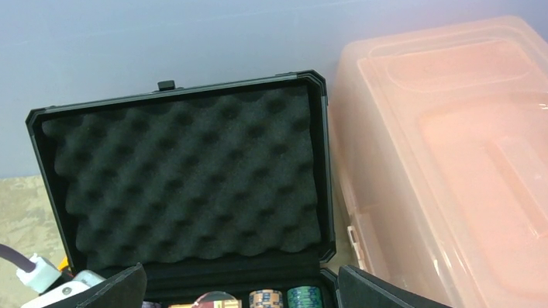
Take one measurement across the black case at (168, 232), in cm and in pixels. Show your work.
Real span ≈ 31.8 cm
Endpoints: (64, 242), (331, 217)
Apparent span = √((331 - 64)² + (242 - 217)²) = 268 px
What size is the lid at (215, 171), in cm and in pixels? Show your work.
Real span ≈ 31.8 cm
Endpoints: (46, 183), (328, 164)
Apparent span = √((328 - 46)² + (183 - 164)²) = 283 px
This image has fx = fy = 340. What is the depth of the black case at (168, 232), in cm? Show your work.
Depth = focal length × real span / apparent span = 340 × 31.8 / 268 = 40.3 cm
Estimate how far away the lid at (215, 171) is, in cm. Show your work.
Depth = focal length × real span / apparent span = 340 × 31.8 / 283 = 38.2 cm
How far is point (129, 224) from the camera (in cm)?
40.4
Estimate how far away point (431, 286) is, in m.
0.238
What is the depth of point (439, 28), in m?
0.364
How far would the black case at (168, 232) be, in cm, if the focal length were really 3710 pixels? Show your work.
Depth = focal length × real span / apparent span = 3710 × 31.8 / 268 = 440.2 cm
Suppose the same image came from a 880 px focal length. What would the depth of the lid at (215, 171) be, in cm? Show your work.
Depth = focal length × real span / apparent span = 880 × 31.8 / 283 = 98.9 cm
